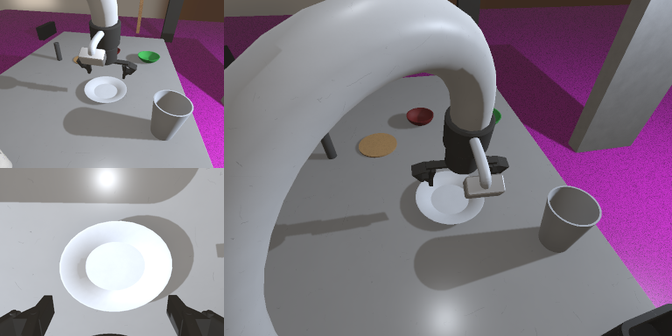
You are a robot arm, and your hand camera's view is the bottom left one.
> Point x=186, y=261 or point x=9, y=235, which one's closer?
point x=9, y=235
> Distance of the plate seen at x=116, y=266 from the lens? In centimetres, please.
about 23.7 centimetres
> How much distance separates the camera from point x=83, y=276? In centimetres, please.
about 24.1 centimetres
> how far is it point x=186, y=261 to the plate seen at x=116, y=266
In centimetres, please.
about 9.9 centimetres
> how far is it point x=9, y=235 to point x=154, y=311
In centimetres, please.
about 25.1 centimetres
> So which is further, point x=154, y=311 or point x=149, y=238?
point x=154, y=311
> What depth does the camera see point x=112, y=174 at? In centimetres, please.
about 17.9 centimetres
